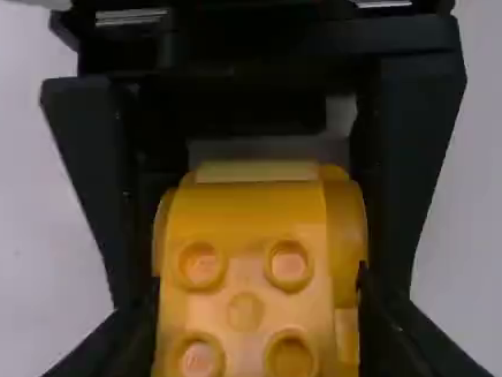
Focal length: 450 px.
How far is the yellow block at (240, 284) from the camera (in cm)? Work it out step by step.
Real span ≈ 3.8 cm
Edges: (162, 282), (355, 287)
Span in the image = √((355 − 162)² + (287 − 282)²) = 193 px
Depth = focal length × real span / span in the image = 450 × 3.8 / 193 = 8.9 cm
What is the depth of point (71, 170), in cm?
10.5
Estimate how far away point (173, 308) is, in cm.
8.4
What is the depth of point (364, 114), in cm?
11.8
